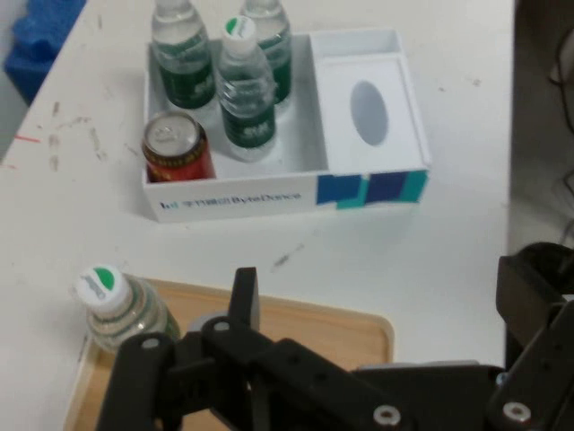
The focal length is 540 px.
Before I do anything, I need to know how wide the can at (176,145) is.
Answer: 6.4 cm
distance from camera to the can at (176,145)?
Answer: 52.4 cm
